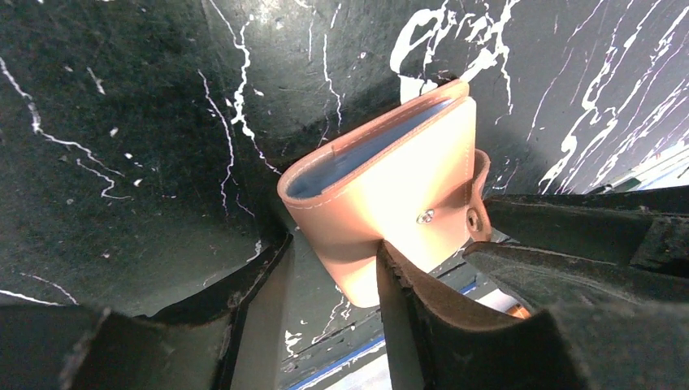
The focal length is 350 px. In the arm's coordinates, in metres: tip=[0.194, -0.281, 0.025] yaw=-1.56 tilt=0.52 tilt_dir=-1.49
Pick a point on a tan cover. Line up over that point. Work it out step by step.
Tan cover: at (422, 176)
Spot straight below the gripper: (332, 240)
Offset right in the picture ≈ 0.032 m
Offset up in the picture ≈ 0.032 m
Picture right, in the arm's axes = (cos(yaw), sin(yaw)) = (cos(-1.56), sin(-1.56)) = (0.011, -1.000)
Picture up, in the arm's axes = (-sin(yaw), cos(yaw)) = (1.000, 0.011)
Move = offset right · picture right + offset up · picture up = 0.032 · (0.011, -1.000) + 0.032 · (1.000, 0.011) = (0.032, -0.032) m
Target = tip + move = (0.194, -0.281) + (0.032, -0.032) = (0.226, -0.313) m
Length of the move = √(0.032² + (-0.032)²) = 0.045 m
Lined up before the move (within 0.02 m)? 0.045 ≥ 0.02, so no
